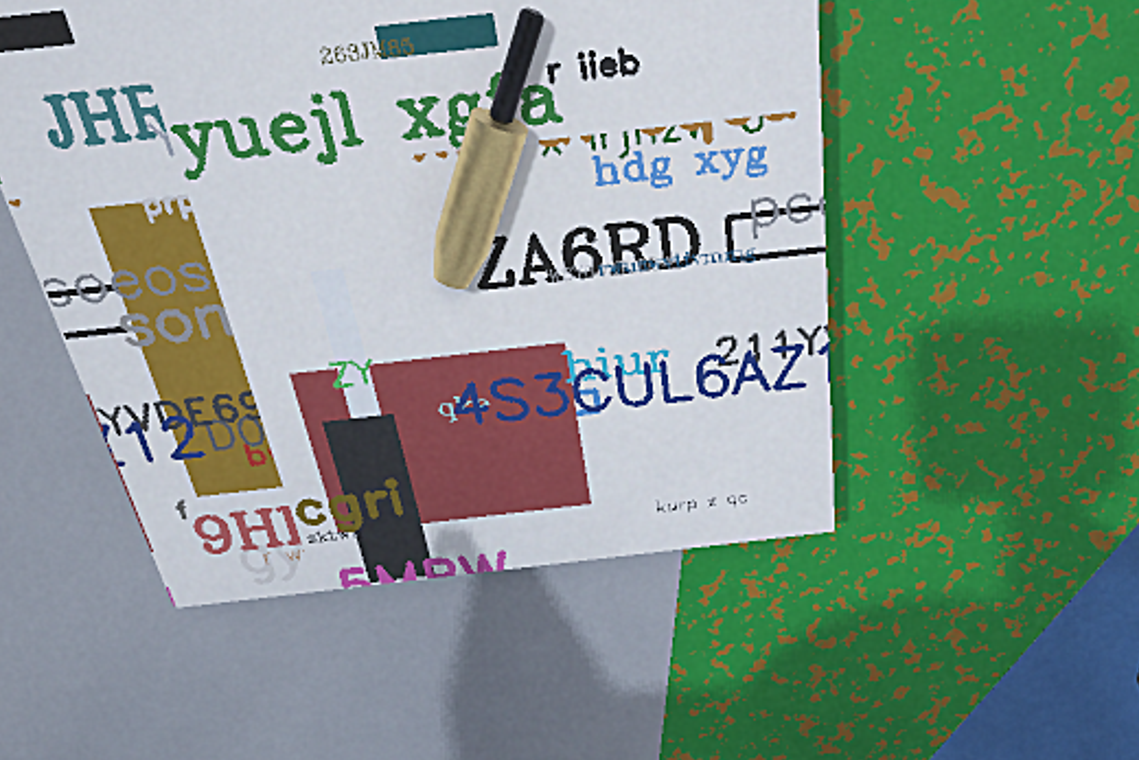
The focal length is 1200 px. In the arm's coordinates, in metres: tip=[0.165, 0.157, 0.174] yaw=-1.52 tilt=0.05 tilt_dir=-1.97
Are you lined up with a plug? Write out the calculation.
Plug: at (485, 167)
Going straight down, the gripper lands at: (562, 195)
Gap right in the picture ≈ -0.012 m
Gap up in the picture ≈ 0.009 m
Picture right, in the arm's axes = (cos(yaw), sin(yaw)) = (cos(-1.52), sin(-1.52)) = (0.051, -0.999)
Picture up, in the arm's axes = (-sin(yaw), cos(yaw)) = (0.999, 0.051)
Move = gap right × picture right + gap up × picture up = -0.012 × (0.051, -0.999) + 0.009 × (0.999, 0.051) = (0.008, 0.012) m
New position = tip + move = (0.165, 0.157) + (0.008, 0.012) = (0.173, 0.169) m
Distance to move = √(0.008² + 0.012²) = 0.014 m
Lined up (within 0.02 m)? 0.014 < 0.02, so yes
